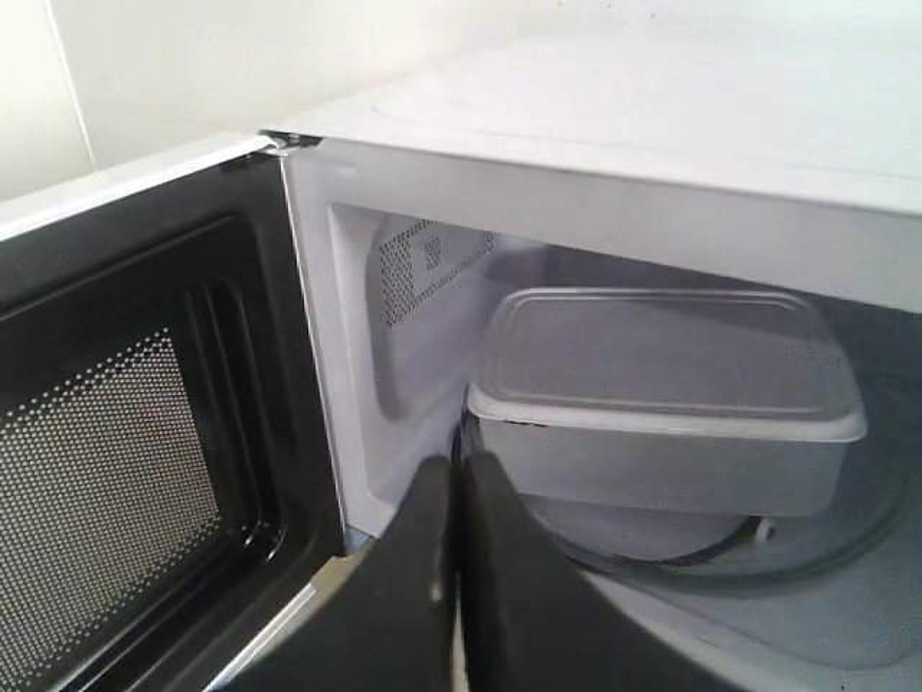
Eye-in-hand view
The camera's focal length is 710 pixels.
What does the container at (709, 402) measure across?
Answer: 185 mm
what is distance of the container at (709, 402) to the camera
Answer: 345 mm
